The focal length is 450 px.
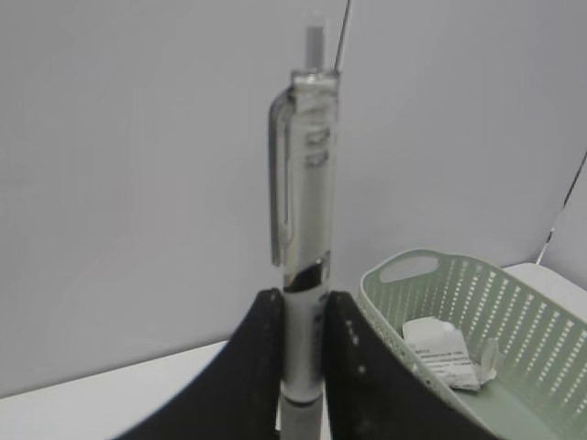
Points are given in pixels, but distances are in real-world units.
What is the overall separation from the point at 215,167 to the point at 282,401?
0.212 metres

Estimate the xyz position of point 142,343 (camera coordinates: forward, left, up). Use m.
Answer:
(0.334, 0.111, -0.102)

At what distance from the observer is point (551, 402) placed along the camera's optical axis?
0.356 metres

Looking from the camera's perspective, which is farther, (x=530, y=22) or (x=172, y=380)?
(x=530, y=22)

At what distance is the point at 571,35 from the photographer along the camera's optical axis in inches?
17.29

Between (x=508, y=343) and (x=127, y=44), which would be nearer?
(x=127, y=44)

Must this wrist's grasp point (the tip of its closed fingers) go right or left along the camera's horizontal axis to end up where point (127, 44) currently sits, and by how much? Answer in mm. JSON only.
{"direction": "left", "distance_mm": 90}

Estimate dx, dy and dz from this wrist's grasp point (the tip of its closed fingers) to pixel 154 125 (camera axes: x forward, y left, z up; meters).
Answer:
(0.149, 0.085, 0.079)

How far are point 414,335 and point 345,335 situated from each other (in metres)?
0.322

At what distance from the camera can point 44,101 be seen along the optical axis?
0.235 meters

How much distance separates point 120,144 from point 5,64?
0.222 feet

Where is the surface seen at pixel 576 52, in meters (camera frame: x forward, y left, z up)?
(0.456, -0.283, 0.152)

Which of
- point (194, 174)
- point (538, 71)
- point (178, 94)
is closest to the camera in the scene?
point (178, 94)

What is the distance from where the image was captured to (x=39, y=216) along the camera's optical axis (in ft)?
0.856

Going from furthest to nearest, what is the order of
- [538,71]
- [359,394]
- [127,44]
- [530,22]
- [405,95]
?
[538,71]
[530,22]
[405,95]
[127,44]
[359,394]

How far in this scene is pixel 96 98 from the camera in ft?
0.809

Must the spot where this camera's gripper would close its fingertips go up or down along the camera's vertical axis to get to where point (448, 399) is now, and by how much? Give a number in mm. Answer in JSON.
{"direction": "down", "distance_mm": 77}

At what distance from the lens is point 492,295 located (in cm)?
39.3

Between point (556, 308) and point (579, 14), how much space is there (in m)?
0.279

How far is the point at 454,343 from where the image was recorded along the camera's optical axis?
38.2 centimetres

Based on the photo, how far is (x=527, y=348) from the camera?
14.69 inches

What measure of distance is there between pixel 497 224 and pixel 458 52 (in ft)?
0.794

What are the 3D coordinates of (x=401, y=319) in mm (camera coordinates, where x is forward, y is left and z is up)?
(399, -95, -102)

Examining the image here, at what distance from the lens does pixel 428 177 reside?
42.8cm

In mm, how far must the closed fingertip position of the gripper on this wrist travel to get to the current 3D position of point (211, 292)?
241

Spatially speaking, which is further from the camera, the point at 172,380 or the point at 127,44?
the point at 172,380
